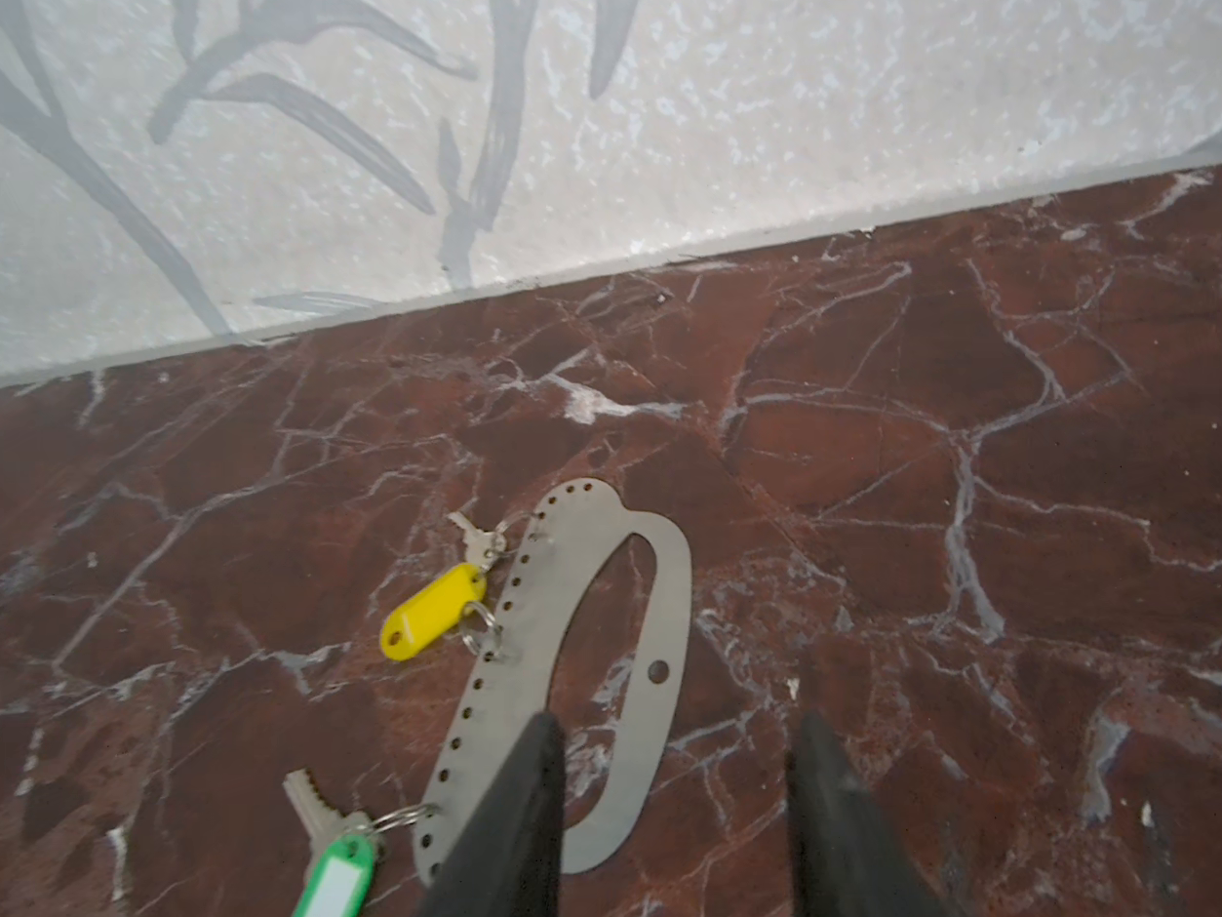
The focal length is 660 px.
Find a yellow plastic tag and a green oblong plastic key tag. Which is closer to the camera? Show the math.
Yellow plastic tag: at (427, 614), depth ~ 27.6 cm
Green oblong plastic key tag: at (342, 874), depth ~ 22.1 cm
Comparison: 22.1 < 27.6
Closer: green oblong plastic key tag
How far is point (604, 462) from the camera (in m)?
0.317
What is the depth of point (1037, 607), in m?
0.228
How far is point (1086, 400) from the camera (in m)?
0.277
